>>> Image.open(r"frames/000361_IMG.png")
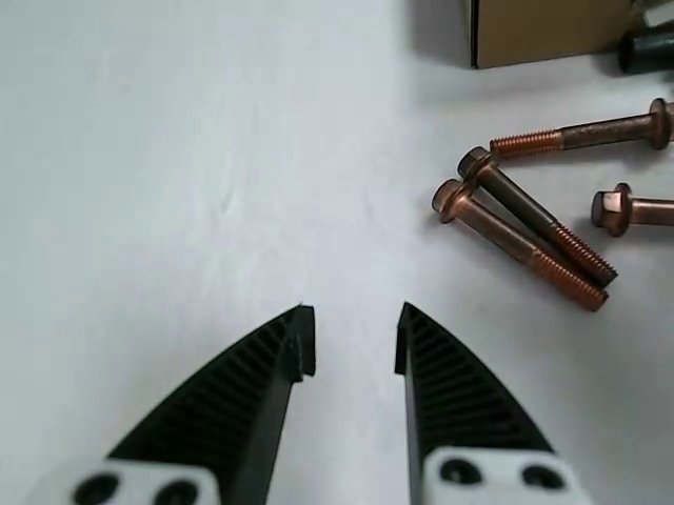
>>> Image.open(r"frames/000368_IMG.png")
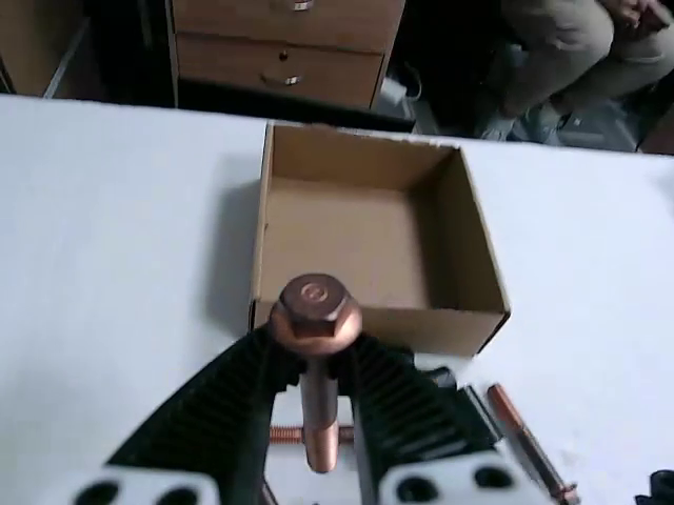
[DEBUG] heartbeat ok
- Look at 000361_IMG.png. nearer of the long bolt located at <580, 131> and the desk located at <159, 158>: long bolt
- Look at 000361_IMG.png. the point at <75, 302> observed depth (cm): 23.5
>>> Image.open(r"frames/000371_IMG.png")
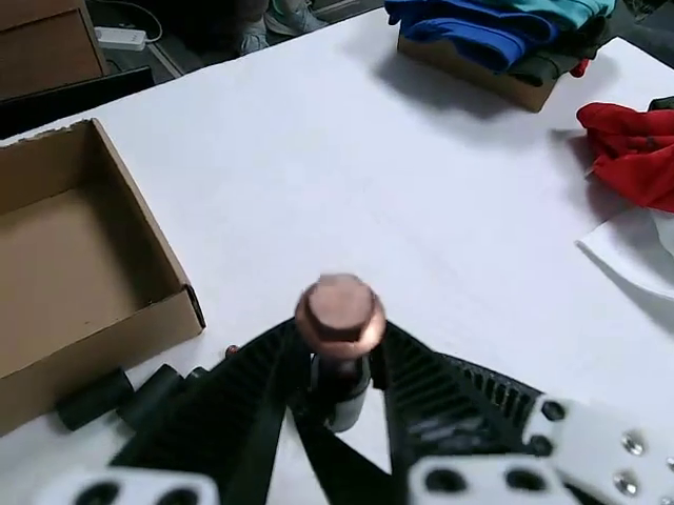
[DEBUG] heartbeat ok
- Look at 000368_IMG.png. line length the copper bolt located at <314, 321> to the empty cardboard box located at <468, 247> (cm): 24.3
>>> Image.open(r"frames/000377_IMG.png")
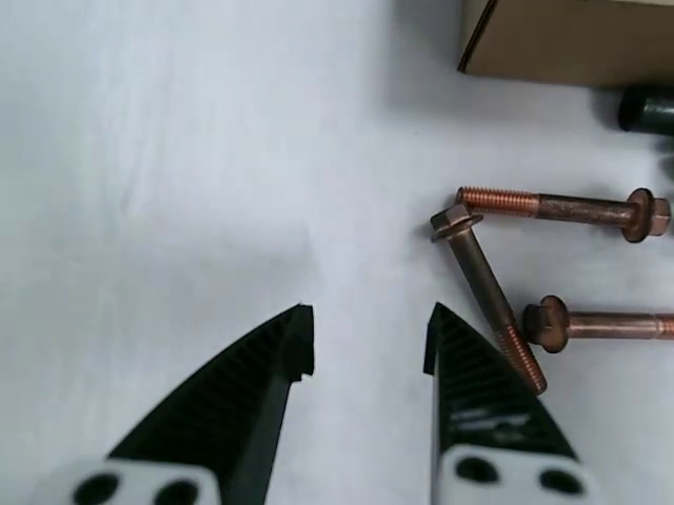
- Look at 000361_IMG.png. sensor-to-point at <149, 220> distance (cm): 24.8
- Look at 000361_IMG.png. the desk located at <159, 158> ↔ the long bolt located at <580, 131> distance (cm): 21.3
